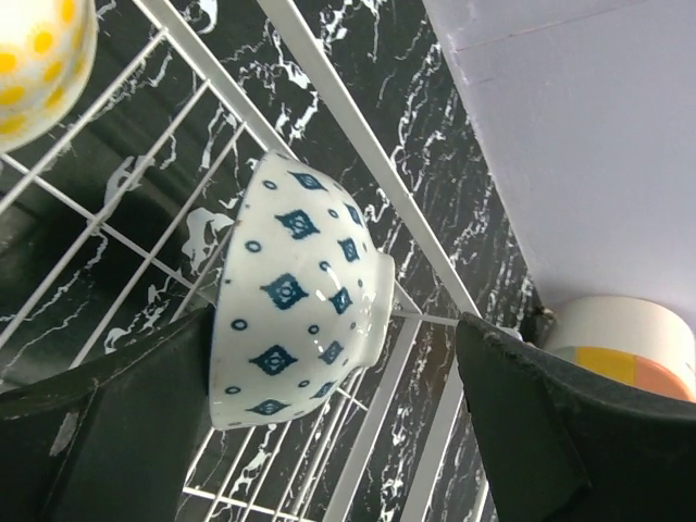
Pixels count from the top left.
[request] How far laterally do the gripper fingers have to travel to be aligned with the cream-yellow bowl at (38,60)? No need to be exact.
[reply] Best guess: 8 centimeters left.
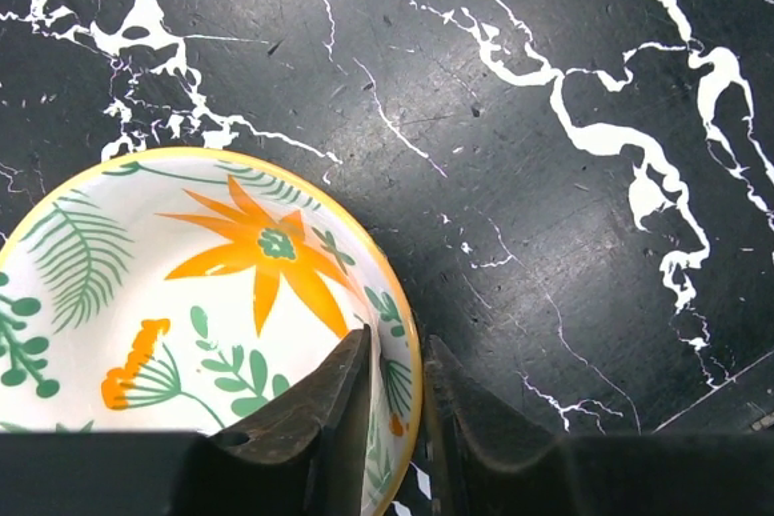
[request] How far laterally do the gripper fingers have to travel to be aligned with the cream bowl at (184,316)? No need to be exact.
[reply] Best guess: 8 centimeters left.
